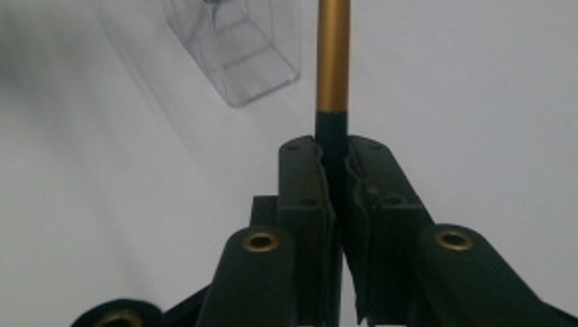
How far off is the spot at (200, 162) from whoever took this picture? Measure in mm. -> 278mm
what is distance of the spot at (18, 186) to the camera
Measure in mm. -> 271mm
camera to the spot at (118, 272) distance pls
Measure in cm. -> 23.8cm
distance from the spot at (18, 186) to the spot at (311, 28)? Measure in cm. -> 23.8cm
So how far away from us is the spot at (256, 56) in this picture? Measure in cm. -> 28.1cm
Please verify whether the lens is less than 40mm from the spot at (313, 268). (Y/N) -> N
